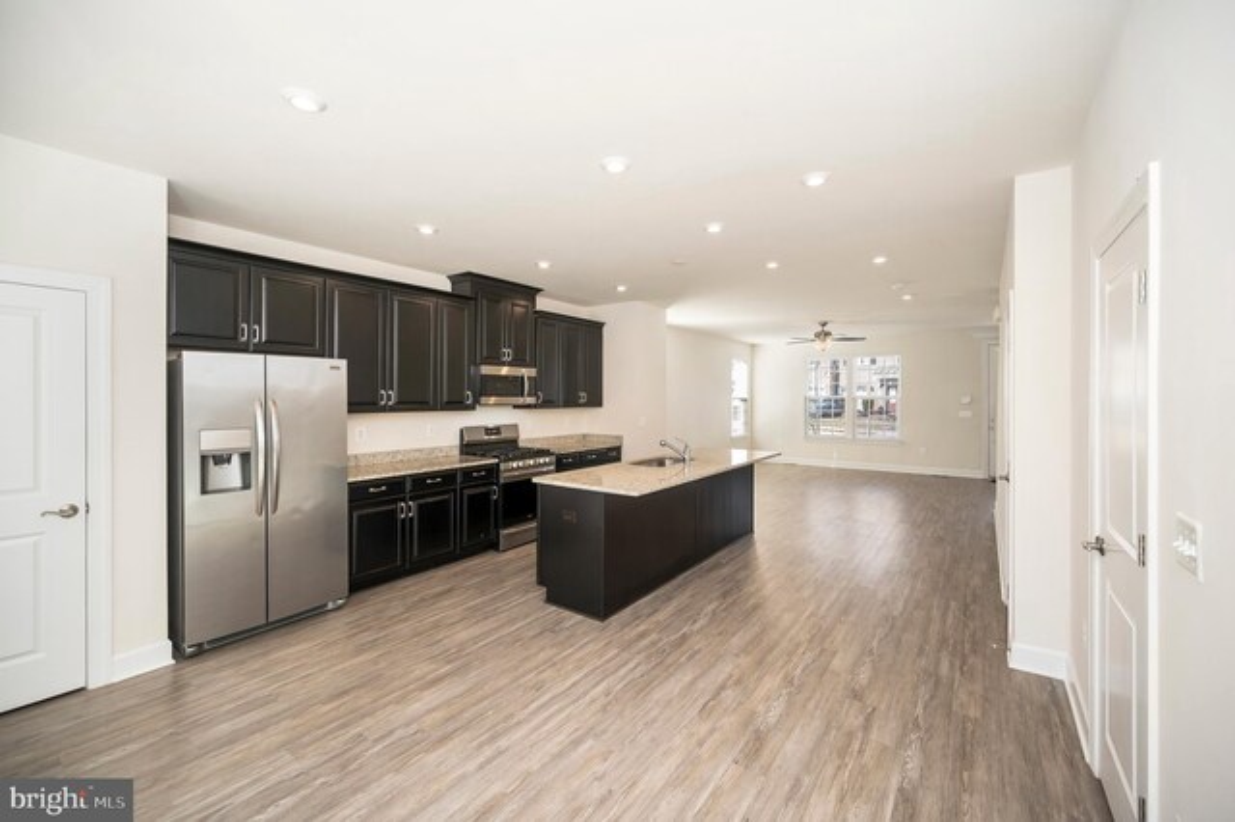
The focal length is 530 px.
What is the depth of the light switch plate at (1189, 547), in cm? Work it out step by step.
Edge pixels: (1178, 513), (1199, 580)
Actual size ≈ 16.4 cm
Size in pixels = √((1199 − 1178)² + (580 − 513)²) = 70 px
Distance from the camera = focal length × actual size / size in pixels = 530 × 16.4 / 70 = 124.2 cm
